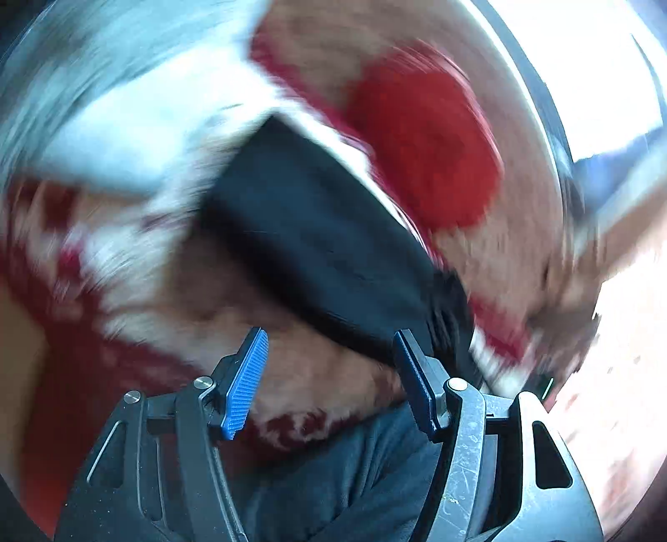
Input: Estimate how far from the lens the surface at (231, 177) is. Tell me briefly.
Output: Roughly 5.2 in.
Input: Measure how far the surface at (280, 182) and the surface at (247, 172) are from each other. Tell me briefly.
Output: Best guess: 0.9 in.
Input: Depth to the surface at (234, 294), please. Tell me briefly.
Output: Close to 5.6 in.
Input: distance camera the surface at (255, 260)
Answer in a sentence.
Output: The surface at (255, 260) sits about 5.6 in away.
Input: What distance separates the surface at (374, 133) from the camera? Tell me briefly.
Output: Roughly 16.6 in from the viewpoint.
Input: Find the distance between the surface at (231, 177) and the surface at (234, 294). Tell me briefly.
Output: Looks like 2.7 in.
